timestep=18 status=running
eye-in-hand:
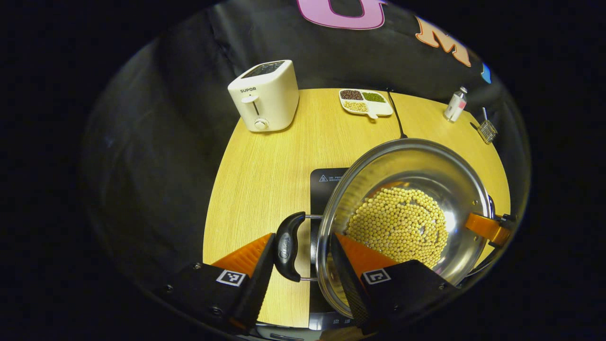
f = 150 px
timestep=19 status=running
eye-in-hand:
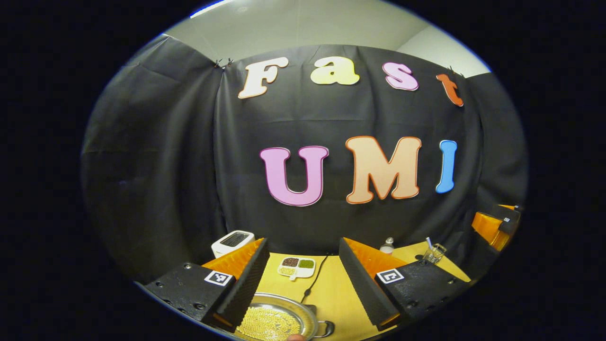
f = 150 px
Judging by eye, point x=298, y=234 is 640 mm from the camera.
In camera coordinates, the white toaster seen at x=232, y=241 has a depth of 505 mm.
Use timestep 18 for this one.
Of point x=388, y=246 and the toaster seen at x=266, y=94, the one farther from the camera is the toaster seen at x=266, y=94.
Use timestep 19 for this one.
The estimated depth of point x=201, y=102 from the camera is 566 mm.
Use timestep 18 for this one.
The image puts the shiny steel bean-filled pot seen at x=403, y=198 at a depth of 177 mm.
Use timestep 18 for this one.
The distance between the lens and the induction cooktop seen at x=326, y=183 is 226 mm.
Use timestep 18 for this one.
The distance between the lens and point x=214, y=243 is 231 mm.
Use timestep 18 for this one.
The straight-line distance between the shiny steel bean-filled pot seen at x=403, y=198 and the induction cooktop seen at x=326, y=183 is 118 mm.
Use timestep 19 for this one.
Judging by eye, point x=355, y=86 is 537 mm from the camera.
